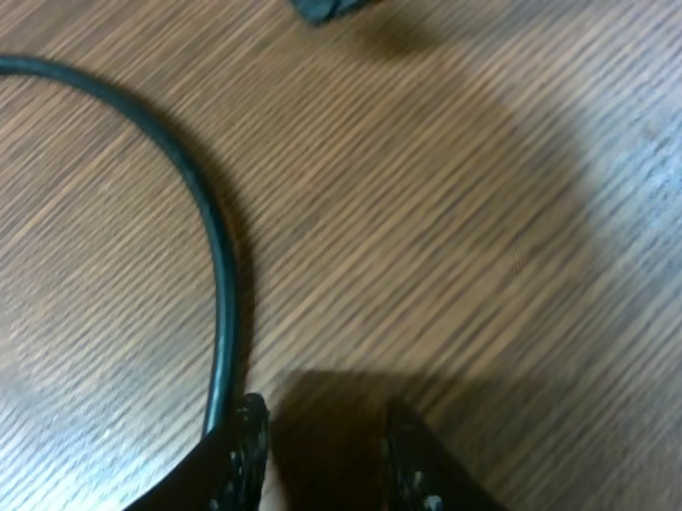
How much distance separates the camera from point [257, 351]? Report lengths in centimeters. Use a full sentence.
The camera is separated from point [257, 351] by 10.7 centimeters.
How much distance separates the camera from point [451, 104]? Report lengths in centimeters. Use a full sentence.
The camera is separated from point [451, 104] by 11.9 centimeters.
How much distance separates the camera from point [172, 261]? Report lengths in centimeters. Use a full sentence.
The camera is separated from point [172, 261] by 11.4 centimeters.
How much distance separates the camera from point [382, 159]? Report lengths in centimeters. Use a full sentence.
The camera is separated from point [382, 159] by 11.7 centimeters.
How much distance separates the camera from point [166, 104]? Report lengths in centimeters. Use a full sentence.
The camera is separated from point [166, 104] by 12.6 centimeters.
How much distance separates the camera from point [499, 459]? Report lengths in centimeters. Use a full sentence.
The camera is separated from point [499, 459] by 9.7 centimeters.
